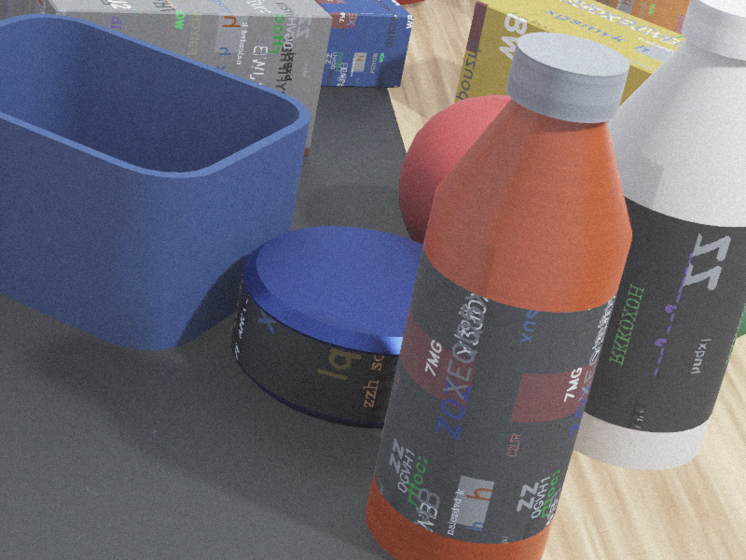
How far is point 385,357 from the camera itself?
51.9cm

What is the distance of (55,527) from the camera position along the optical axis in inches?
18.14

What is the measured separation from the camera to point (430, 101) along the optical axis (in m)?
0.810

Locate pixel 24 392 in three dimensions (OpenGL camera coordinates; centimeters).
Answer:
(-11.0, -3.6, -51.8)

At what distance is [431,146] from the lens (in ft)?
2.011

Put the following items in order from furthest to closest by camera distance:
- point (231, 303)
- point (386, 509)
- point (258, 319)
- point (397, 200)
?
1. point (397, 200)
2. point (231, 303)
3. point (258, 319)
4. point (386, 509)

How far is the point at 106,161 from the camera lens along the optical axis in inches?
20.78

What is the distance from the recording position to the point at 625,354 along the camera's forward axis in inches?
20.65

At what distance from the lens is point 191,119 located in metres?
0.627

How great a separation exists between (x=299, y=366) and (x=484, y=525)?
0.094 metres

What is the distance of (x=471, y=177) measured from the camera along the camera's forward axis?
0.432 metres

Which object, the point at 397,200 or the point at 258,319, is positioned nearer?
the point at 258,319

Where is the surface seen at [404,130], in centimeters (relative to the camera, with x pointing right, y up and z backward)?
(1.5, 7.0, -77.0)

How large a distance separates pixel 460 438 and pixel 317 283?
0.365ft

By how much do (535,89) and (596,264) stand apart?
49 millimetres

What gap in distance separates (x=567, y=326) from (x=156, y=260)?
0.163 metres

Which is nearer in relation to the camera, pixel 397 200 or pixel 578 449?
pixel 578 449

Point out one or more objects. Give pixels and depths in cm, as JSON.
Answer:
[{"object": "bottle", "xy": [507, 316], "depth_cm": 43.1}]
